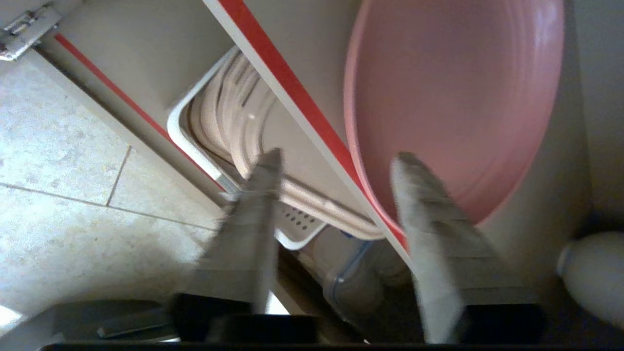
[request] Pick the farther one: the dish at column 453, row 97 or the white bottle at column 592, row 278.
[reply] the white bottle
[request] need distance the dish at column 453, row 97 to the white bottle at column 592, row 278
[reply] 33.5 cm
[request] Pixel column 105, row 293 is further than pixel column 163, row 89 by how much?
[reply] 9.5 cm
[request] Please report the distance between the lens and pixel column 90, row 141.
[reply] 51.3 cm
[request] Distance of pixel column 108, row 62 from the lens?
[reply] 45.1 cm
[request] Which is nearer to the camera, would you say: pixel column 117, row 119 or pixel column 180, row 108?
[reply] pixel column 180, row 108
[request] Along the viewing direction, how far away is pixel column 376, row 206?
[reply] 17.1 cm
